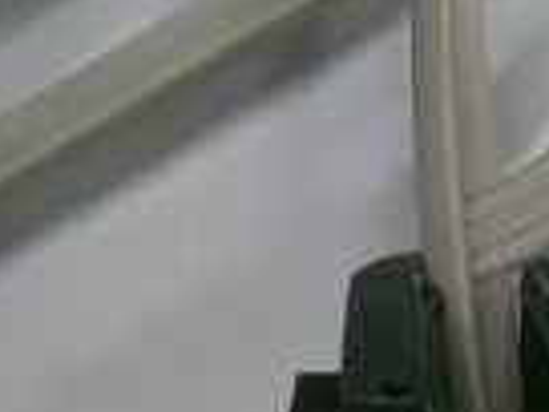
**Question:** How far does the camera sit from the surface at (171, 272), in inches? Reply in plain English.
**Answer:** Around 4.9 inches.

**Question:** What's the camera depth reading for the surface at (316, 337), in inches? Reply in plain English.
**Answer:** 4.7 inches, roughly.

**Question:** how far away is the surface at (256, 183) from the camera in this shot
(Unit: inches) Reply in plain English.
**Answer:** About 5.1 inches from the camera.

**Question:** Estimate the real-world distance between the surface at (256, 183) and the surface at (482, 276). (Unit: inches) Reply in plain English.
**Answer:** Roughly 1.7 inches.

